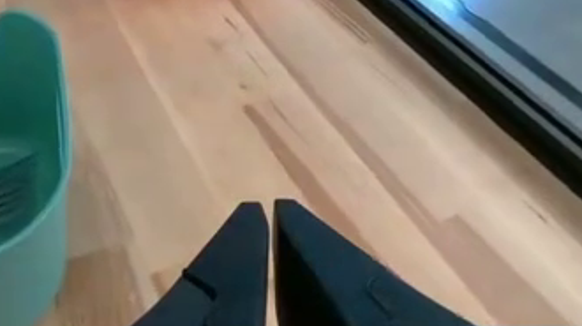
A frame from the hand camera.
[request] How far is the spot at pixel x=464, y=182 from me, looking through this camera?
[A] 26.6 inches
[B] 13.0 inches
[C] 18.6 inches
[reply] [B]
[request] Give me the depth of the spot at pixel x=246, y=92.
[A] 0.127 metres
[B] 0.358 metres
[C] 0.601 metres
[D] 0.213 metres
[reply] [B]
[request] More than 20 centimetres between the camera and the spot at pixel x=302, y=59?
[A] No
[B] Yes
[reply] [B]
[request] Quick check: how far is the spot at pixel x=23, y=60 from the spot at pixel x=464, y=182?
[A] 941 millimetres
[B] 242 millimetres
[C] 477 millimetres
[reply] [B]
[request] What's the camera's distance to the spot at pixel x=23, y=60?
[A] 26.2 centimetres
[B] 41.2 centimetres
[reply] [A]
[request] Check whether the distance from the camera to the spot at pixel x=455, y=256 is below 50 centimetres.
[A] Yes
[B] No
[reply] [A]
